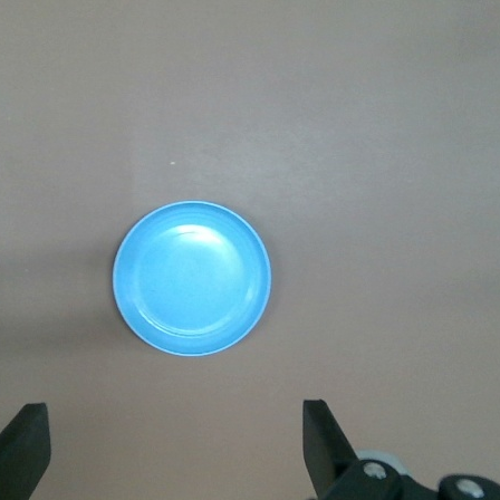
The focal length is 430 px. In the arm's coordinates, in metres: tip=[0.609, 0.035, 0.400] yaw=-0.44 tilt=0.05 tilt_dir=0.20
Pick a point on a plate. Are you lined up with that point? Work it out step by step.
Plate: at (191, 269)
Spot straight below the gripper: (180, 272)
Gap right in the picture ≈ 0.014 m
Gap up in the picture ≈ 0.004 m
Picture right, in the arm's axes = (cos(yaw), sin(yaw)) = (cos(-0.44), sin(-0.44)) = (0.905, -0.426)
Picture up, in the arm's axes = (-sin(yaw), cos(yaw)) = (0.426, 0.905)
Move = gap right × picture right + gap up × picture up = 0.014 × (0.905, -0.426) + 0.004 × (0.426, 0.905) = (0.014, -0.002) m
Goal = tip + move = (0.609, 0.035) + (0.014, -0.002) = (0.623, 0.033) m
Distance to move = √(0.014² + (-0.002)²) = 0.014 m
Lined up (within 0.02 m)? 0.014 < 0.02, so yes
